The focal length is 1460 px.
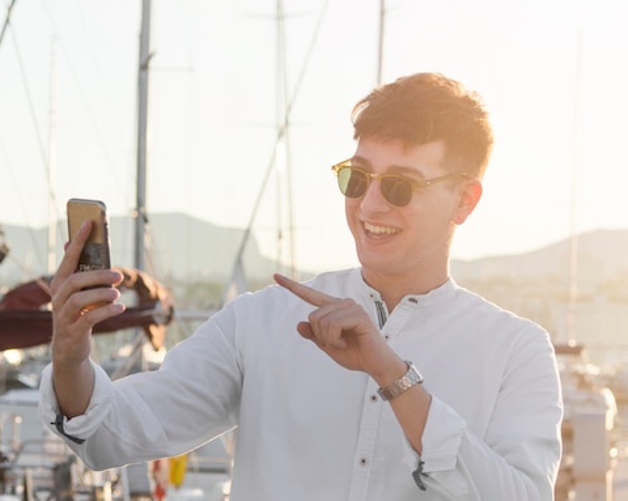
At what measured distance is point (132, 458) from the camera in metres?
2.83

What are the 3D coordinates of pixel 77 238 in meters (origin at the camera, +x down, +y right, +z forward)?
(-0.02, -0.41, 2.53)

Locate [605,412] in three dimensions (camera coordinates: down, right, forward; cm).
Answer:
(140, 252, 1262)

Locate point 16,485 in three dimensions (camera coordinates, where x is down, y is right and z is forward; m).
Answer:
(2.68, -3.39, 16.59)

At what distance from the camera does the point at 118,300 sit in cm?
259

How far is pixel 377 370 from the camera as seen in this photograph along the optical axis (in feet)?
8.08

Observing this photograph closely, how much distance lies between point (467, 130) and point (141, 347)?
12.8m

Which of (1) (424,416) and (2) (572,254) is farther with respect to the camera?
(2) (572,254)

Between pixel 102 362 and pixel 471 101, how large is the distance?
18.7m

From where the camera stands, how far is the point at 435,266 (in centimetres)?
294

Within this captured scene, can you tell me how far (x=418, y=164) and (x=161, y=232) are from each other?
17360 millimetres

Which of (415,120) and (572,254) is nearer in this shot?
(415,120)

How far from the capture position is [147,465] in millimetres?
16516

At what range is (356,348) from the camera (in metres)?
2.48

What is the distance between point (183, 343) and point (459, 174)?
65cm

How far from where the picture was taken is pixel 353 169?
285 centimetres

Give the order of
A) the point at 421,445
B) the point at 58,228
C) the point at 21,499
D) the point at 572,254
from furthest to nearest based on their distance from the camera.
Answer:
the point at 572,254 → the point at 58,228 → the point at 21,499 → the point at 421,445

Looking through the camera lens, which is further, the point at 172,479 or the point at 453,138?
the point at 172,479

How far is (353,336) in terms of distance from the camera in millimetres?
2479

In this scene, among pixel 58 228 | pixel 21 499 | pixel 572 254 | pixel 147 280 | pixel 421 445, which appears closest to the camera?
pixel 421 445

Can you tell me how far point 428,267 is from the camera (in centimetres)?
293

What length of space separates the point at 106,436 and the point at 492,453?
732mm

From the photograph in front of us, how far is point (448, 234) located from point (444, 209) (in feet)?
0.27
